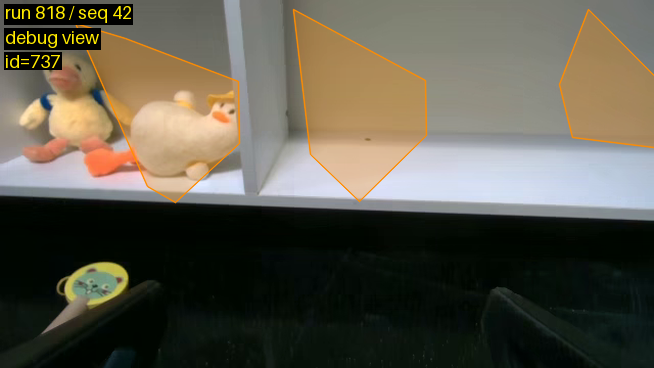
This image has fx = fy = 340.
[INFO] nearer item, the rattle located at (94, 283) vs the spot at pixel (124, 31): the rattle located at (94, 283)
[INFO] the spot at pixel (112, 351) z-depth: 72 mm
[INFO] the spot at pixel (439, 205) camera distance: 306 mm
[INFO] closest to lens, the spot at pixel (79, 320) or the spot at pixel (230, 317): the spot at pixel (79, 320)
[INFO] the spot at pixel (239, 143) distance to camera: 299 mm
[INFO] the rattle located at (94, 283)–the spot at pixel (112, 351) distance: 293 mm
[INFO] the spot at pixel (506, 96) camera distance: 419 mm
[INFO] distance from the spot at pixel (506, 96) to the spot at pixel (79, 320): 470 mm
